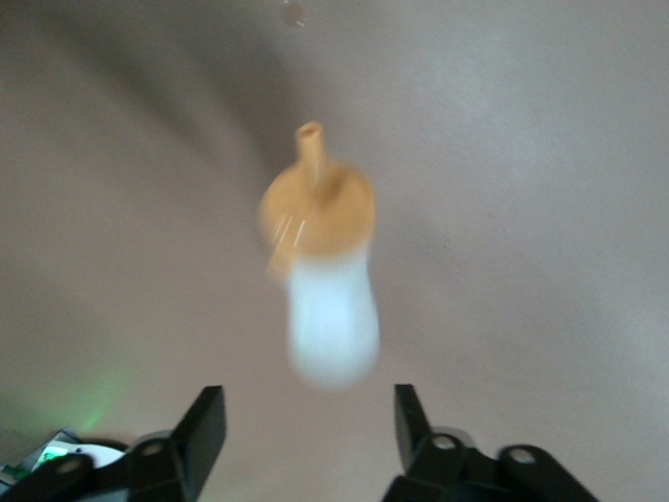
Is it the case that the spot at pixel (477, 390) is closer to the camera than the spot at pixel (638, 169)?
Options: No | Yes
No
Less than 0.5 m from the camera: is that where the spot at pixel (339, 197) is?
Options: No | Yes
Yes
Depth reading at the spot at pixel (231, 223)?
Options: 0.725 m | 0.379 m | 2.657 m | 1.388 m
0.379 m
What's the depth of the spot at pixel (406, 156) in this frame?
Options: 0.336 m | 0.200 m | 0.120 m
0.336 m
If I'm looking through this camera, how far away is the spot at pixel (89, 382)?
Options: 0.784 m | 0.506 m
0.506 m
